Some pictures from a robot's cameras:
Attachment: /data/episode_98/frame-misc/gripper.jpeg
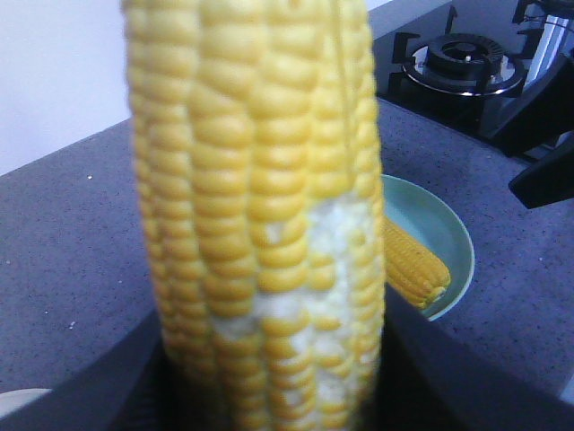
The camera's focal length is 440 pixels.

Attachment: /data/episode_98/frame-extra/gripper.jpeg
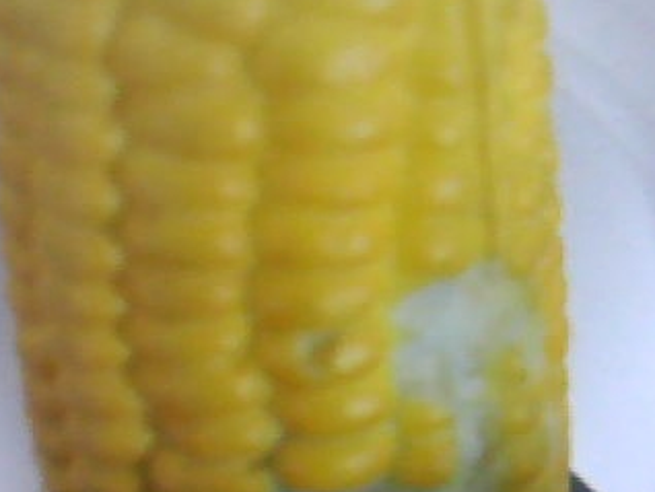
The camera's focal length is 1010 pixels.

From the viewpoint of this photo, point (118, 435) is 7.9 cm away.
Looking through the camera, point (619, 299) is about 15.6 cm away.
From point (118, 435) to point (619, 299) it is 9.9 cm.
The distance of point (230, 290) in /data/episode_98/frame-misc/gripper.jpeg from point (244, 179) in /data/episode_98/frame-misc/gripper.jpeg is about 2.0 cm.
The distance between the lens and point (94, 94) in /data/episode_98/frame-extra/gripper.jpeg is 7.5 cm.
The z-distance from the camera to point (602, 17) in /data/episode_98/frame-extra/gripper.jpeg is 14.9 cm.
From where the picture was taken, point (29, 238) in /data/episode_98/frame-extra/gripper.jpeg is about 8.2 cm away.
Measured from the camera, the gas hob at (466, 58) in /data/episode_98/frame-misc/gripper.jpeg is 68.2 cm away.
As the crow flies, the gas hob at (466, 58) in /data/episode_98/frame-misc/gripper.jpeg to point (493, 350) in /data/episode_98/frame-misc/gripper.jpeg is 47.5 cm.
